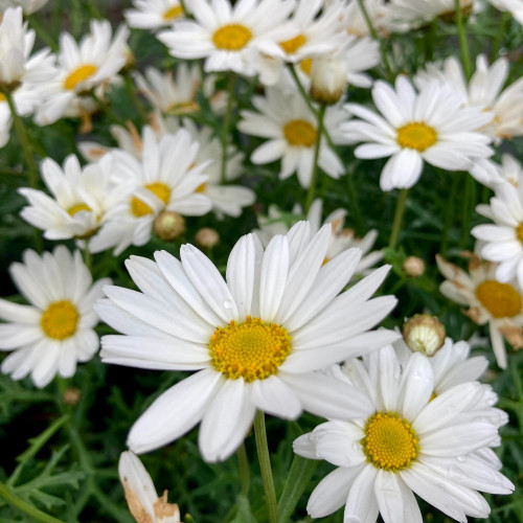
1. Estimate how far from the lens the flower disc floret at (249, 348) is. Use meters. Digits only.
0.184
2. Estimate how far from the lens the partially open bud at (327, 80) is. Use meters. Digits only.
0.263
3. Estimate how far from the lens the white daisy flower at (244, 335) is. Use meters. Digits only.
0.188
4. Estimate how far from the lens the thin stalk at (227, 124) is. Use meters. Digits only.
0.297
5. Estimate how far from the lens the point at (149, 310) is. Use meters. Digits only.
0.183
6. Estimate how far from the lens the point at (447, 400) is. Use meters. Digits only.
0.197
